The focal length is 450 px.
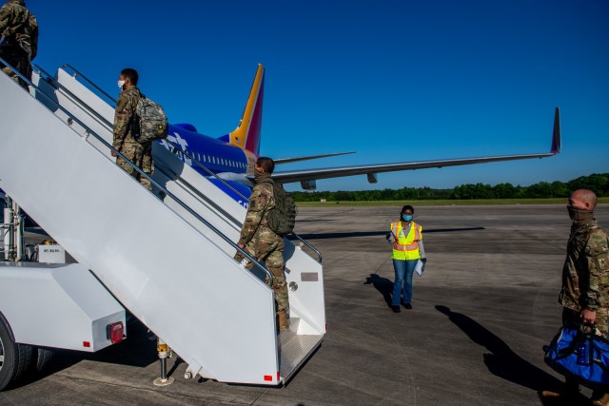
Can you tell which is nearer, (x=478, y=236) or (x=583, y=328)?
(x=583, y=328)

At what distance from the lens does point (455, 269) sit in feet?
34.7

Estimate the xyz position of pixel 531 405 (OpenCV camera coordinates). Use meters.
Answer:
(1.90, 1.70, 3.78)

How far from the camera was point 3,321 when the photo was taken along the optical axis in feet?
12.7

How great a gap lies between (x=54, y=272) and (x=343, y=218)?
96.9ft

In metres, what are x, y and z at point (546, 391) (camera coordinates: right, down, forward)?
(2.13, 1.66, 3.97)

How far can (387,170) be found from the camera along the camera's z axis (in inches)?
672

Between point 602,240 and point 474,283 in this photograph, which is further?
point 474,283

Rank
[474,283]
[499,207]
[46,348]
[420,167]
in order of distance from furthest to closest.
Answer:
1. [499,207]
2. [420,167]
3. [474,283]
4. [46,348]

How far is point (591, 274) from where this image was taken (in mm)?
3424

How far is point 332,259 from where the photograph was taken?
40.9 ft

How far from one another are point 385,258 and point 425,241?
4.28 metres

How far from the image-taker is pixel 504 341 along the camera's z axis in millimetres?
5445

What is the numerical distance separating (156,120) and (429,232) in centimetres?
1684

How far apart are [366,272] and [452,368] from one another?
225 inches

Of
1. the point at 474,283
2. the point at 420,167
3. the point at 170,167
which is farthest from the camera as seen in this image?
the point at 420,167

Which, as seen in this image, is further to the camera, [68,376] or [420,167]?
[420,167]

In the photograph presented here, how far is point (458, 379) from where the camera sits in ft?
14.2

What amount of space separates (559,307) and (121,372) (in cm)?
627

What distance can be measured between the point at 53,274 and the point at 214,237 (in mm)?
1869

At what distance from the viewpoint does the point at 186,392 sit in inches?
158

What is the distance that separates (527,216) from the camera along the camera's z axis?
29.7m

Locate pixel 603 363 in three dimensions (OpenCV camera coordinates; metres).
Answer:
(2.19, 1.18, 3.31)
